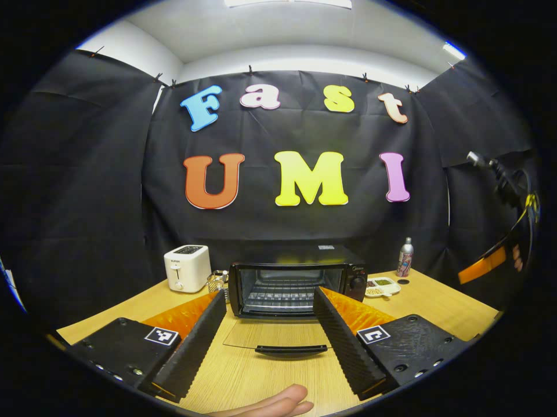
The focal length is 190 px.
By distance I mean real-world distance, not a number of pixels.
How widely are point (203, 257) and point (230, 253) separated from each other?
0.176 metres

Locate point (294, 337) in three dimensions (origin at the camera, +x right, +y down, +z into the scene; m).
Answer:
(0.039, 0.320, 0.311)

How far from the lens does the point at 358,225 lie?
0.774 meters

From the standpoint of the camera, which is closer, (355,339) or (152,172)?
(355,339)

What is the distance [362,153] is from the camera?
809 mm

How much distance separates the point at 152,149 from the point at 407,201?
1.335 metres

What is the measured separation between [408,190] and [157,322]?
1022 millimetres

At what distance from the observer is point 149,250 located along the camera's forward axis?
73.9cm

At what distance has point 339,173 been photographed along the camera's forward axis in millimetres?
811

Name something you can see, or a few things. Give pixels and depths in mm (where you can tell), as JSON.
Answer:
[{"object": "electric oven", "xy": [296, 284], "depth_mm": 554}, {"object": "table", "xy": [423, 301]}]

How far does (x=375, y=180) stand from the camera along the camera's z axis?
0.777 m

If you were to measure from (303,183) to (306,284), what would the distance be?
1.594 feet

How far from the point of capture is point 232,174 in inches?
32.07

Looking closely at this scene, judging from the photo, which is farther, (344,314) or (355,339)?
(344,314)

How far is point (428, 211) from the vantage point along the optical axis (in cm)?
75.0

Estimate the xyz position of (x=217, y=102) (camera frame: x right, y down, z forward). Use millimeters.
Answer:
(-332, -673, 835)

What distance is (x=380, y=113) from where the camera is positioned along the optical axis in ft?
2.594
